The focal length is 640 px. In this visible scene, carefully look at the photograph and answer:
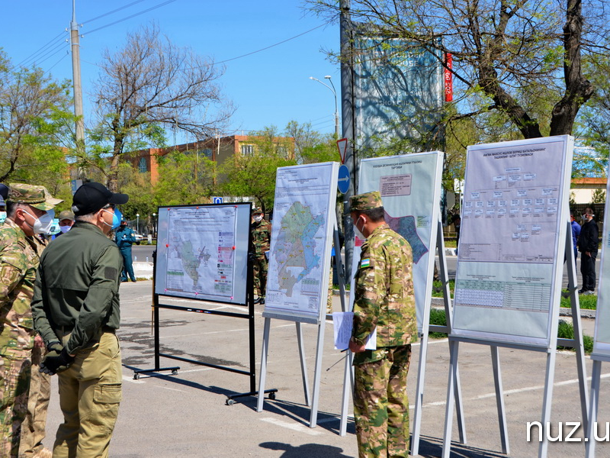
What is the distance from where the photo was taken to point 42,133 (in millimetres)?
25113

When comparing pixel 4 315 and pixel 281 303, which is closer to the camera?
pixel 4 315

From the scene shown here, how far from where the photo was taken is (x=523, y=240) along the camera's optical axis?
4900mm

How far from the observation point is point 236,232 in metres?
7.65

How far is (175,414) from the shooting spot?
679 centimetres

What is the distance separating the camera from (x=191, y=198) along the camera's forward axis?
4337cm

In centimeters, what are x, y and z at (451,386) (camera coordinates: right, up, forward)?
(118, -127, 519)

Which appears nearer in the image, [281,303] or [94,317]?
[94,317]

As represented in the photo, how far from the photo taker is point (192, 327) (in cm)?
1300

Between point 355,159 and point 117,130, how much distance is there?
1441cm

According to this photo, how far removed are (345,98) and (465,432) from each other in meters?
10.2

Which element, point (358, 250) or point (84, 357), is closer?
point (84, 357)

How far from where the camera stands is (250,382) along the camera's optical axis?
312 inches

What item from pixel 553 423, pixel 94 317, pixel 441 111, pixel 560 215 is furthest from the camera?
pixel 441 111

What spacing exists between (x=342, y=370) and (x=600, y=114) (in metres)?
24.7

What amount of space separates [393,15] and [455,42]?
1.39 metres

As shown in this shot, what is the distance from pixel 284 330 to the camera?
1200 centimetres

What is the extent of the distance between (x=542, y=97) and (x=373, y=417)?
1079cm

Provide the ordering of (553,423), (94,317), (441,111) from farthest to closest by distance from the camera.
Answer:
(441,111), (553,423), (94,317)

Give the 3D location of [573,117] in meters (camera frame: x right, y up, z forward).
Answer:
(4.88, 2.04, 11.76)

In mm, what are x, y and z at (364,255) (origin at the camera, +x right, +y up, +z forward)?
(433, -193, 4723)

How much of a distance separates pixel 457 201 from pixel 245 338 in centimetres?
4012

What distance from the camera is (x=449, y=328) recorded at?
5490 millimetres
